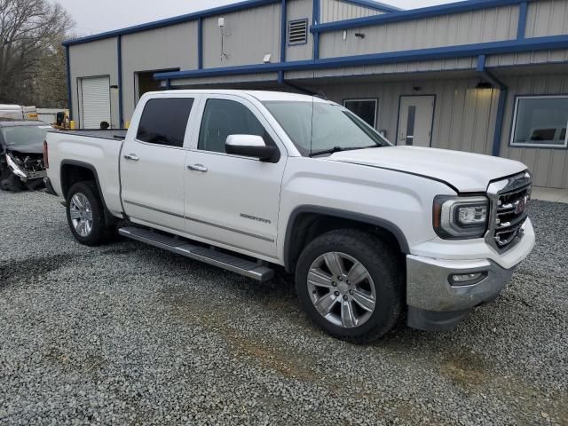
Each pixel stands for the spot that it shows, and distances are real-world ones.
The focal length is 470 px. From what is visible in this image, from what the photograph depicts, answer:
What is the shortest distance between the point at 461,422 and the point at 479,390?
398mm

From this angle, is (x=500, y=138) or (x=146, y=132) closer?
(x=146, y=132)

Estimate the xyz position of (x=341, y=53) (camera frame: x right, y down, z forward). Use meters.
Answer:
(1.85, -5.13, 15.16)

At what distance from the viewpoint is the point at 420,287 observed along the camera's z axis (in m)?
3.16

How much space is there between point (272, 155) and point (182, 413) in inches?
80.9

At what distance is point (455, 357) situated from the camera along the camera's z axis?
3.52 meters

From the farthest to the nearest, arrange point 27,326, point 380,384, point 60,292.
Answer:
point 60,292, point 27,326, point 380,384

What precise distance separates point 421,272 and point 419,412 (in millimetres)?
868

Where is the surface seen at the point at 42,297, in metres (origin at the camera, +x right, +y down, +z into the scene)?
(-2.27, 0.79, 4.41)

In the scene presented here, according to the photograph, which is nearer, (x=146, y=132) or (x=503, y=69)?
(x=146, y=132)

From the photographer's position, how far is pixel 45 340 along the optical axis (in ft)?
11.8

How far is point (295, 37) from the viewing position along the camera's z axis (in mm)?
16719

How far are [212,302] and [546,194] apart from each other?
9016 mm

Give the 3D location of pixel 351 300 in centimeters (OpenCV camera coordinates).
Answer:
(52, 66, 357)

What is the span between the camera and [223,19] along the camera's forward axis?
18.7 m

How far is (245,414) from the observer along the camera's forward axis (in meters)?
2.78

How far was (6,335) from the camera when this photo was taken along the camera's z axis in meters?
3.68

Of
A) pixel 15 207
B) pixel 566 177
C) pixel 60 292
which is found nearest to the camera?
pixel 60 292

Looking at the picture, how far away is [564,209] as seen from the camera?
350 inches

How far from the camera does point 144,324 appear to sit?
3.89m

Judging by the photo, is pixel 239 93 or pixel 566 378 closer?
pixel 566 378

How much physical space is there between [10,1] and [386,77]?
167 ft

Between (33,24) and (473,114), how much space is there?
174 ft
